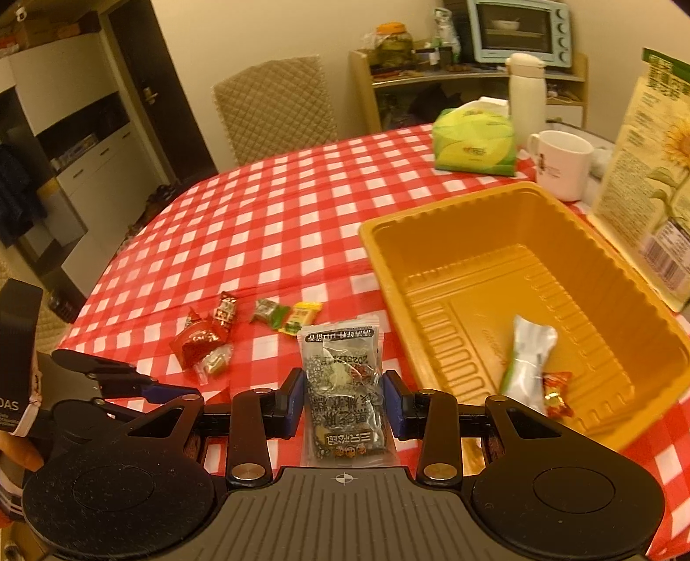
If I drew a straight line from the orange tray @ (454, 224) to the white mug @ (561, 169), how long would it be?
a. 98.5 cm
b. 34.3 cm
c. 20.2 cm
d. 58.1 cm
Answer:
c.
Estimate the distance between the camera and the white flask @ (526, 94).
a. 24.8 cm
b. 43.5 cm
Answer:
b.
What distance is the orange tray @ (454, 224) from the camera at?
a. 9.4 cm
b. 17.4 cm
c. 32.4 cm
Answer:
c.
What depth does the camera see the green tissue pack @ (476, 142) at?
a. 22.5 cm
b. 43.5 cm
Answer:
b.
